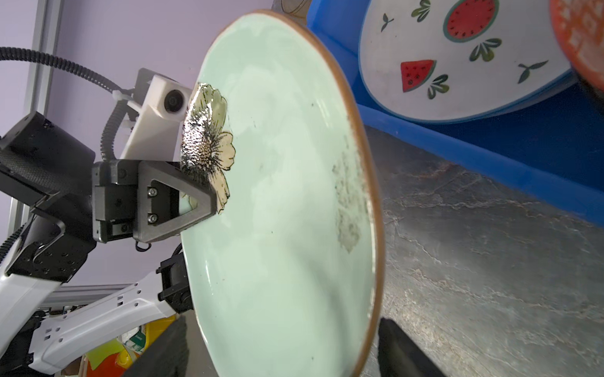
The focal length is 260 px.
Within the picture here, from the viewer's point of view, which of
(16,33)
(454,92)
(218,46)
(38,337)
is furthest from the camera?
(16,33)

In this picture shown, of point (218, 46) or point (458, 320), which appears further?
point (458, 320)

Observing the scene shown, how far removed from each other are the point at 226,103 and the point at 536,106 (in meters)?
0.235

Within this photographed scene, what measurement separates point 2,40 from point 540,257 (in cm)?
79.6

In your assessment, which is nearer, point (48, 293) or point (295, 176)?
point (295, 176)

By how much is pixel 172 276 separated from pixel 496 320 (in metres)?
0.412

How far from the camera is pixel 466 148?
0.528ft

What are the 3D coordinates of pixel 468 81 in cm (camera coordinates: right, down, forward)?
(13.9, -8.5, 23.1)

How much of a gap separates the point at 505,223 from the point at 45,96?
0.735 m

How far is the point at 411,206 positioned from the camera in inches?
11.22

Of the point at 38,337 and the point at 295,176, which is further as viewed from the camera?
the point at 38,337

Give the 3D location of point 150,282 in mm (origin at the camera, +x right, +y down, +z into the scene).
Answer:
(-249, 144, 408)

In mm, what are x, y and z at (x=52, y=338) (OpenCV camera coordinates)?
(-359, 202, 349)

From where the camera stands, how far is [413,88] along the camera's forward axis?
0.260 metres

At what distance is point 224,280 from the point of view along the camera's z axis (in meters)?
0.189

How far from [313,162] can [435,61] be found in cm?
20.5

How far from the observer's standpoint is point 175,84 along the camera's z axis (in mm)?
227

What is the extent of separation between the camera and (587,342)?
7.33 inches

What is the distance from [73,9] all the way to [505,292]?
0.753m

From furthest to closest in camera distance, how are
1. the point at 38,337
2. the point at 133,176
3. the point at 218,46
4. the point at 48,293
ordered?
the point at 38,337 > the point at 48,293 > the point at 133,176 > the point at 218,46

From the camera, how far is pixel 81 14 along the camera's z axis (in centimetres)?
46.7

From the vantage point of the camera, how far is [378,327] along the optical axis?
8.8cm

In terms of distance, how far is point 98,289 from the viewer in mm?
650
